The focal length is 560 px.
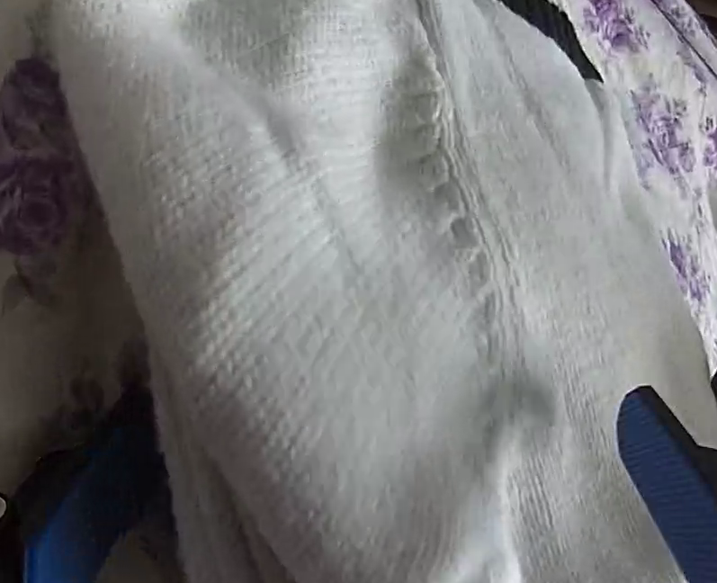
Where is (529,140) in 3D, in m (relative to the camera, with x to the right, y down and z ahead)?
(0.044, -0.039, 0.135)

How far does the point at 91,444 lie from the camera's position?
86 mm

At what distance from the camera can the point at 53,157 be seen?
3.71 inches

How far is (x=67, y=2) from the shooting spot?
0.083 metres

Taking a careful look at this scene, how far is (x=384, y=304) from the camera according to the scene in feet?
0.300

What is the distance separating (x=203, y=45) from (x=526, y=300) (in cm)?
8.4

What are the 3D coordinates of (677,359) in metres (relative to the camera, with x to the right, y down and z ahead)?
(0.099, 0.023, 0.151)

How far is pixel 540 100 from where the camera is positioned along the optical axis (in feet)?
0.483

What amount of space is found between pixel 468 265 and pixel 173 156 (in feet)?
0.196

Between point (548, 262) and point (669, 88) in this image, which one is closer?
point (548, 262)

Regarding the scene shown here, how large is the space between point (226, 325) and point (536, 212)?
0.271 feet

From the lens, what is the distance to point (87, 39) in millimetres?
82

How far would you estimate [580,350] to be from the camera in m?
0.122

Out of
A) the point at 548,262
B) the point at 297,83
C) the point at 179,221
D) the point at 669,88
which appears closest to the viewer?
the point at 179,221

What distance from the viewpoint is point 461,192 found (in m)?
0.113

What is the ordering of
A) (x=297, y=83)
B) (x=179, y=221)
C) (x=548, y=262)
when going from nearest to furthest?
(x=179, y=221)
(x=297, y=83)
(x=548, y=262)

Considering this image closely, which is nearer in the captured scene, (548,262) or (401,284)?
(401,284)

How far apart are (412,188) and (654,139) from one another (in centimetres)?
28.1

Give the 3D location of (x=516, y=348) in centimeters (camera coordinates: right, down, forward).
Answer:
(3.2, 1.2, 10.9)

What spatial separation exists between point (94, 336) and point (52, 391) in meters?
0.013

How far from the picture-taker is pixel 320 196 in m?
0.089

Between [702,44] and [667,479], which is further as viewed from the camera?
[702,44]
